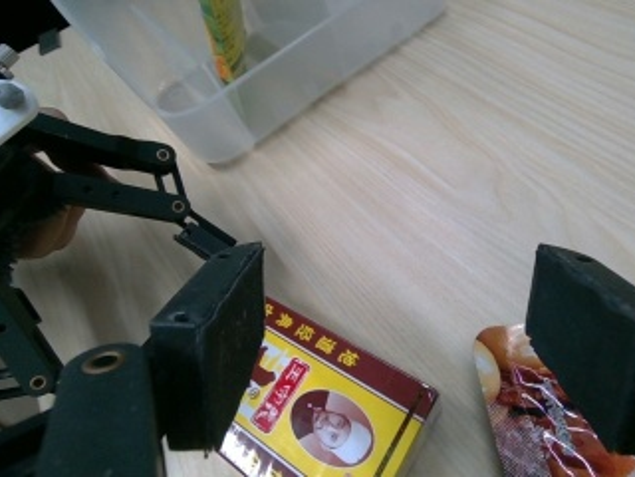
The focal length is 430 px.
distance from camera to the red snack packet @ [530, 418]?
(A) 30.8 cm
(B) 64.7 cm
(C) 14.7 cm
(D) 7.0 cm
C
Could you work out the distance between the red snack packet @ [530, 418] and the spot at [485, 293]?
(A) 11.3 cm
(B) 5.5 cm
B
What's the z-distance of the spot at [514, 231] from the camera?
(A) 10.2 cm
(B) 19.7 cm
B
